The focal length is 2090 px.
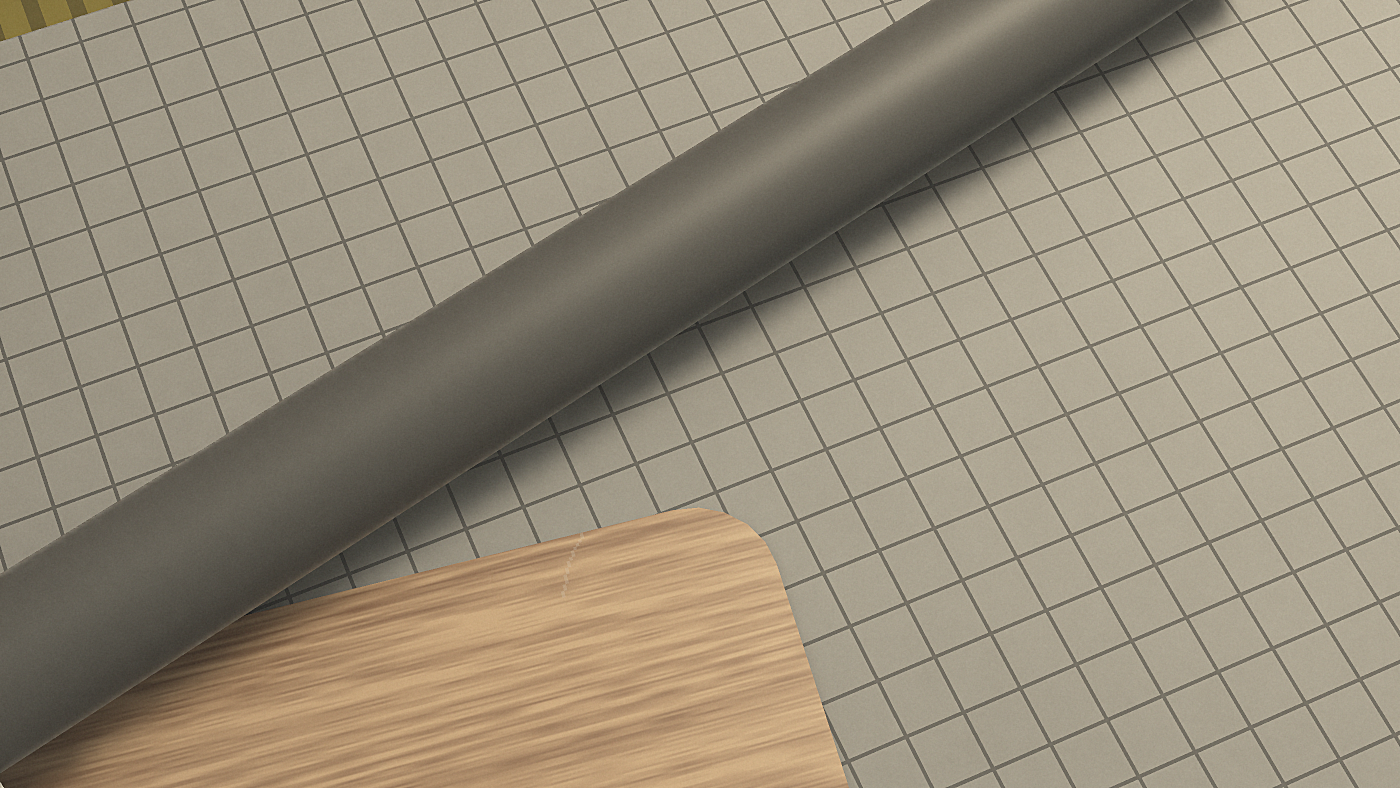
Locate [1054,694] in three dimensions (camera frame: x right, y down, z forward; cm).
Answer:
(5.5, 4.7, 32.7)

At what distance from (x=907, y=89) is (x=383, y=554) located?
0.12m

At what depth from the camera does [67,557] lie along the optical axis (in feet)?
1.01

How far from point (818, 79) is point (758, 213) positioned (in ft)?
0.09

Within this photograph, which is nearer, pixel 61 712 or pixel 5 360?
pixel 61 712

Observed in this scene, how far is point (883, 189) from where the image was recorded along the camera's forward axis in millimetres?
354

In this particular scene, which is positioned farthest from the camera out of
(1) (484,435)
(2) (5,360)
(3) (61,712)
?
(2) (5,360)

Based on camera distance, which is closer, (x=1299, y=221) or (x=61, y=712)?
(x=61, y=712)

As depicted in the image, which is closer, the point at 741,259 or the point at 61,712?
the point at 61,712

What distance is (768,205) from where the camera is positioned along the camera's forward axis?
1.118ft

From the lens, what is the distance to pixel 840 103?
1.141 ft

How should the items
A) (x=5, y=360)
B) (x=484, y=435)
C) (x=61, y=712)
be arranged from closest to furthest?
(x=61, y=712) < (x=484, y=435) < (x=5, y=360)

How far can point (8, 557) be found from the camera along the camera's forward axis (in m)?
0.34

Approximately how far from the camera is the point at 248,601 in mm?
316

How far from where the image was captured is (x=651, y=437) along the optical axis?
347mm

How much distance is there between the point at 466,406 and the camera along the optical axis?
323 mm

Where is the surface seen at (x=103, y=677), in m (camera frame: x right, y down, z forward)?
(-0.087, 0.042, 0.307)

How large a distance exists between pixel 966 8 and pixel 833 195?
0.04 meters

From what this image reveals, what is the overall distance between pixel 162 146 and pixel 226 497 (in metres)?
0.09

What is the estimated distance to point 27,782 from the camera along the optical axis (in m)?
0.32

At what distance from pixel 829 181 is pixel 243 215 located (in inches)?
4.08

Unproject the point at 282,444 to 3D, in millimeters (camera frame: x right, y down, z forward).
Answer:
(-63, 8, 316)

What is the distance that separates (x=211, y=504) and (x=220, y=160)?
85mm
